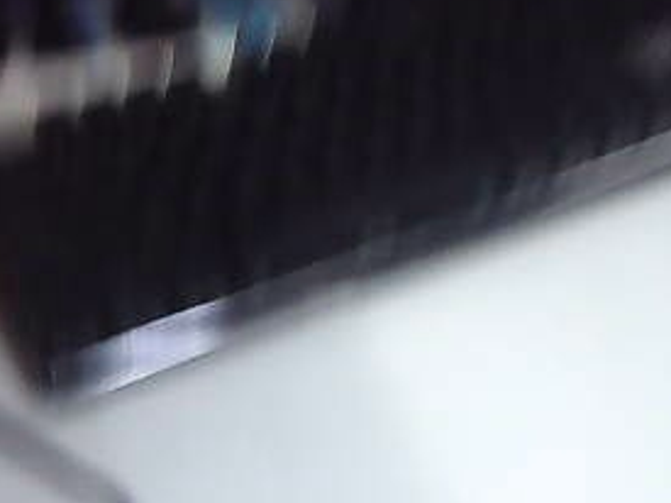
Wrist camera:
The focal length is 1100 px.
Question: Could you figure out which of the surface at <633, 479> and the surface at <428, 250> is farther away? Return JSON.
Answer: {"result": "surface at <428, 250>"}

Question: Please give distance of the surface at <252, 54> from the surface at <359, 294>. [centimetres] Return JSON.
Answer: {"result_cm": 12}

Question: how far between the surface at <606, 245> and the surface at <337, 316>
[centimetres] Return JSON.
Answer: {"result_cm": 12}

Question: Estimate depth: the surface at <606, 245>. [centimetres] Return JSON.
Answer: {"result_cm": 44}

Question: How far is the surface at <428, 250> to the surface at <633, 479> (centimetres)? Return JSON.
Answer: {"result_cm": 12}

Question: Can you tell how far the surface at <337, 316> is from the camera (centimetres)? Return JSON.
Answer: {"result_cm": 42}

